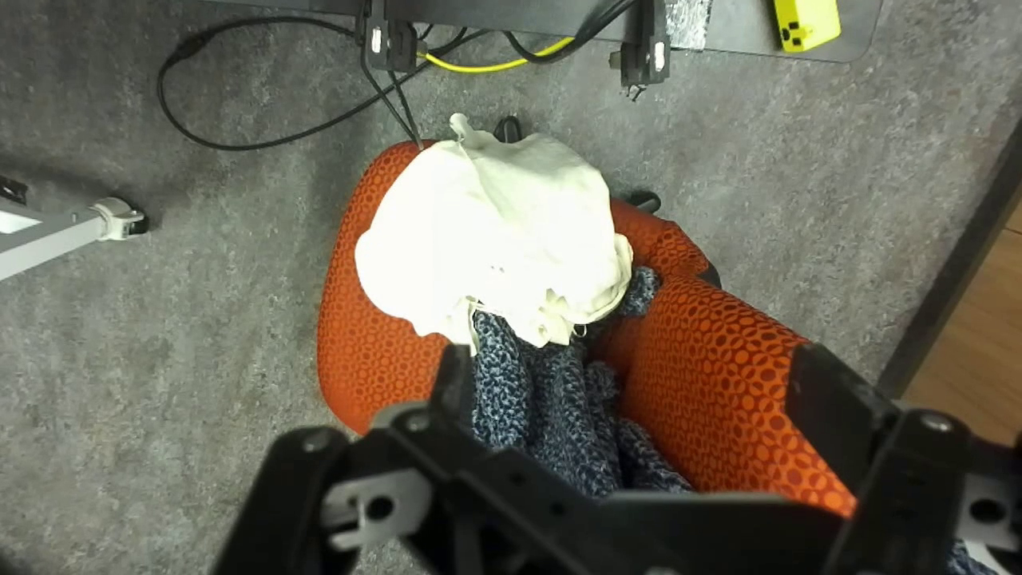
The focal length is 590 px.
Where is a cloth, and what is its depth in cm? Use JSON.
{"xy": [491, 234], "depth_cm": 74.4}
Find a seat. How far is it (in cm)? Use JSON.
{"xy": [697, 356], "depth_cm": 56.8}
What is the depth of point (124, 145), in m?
1.326
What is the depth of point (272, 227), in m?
1.384
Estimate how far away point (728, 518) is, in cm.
9.2
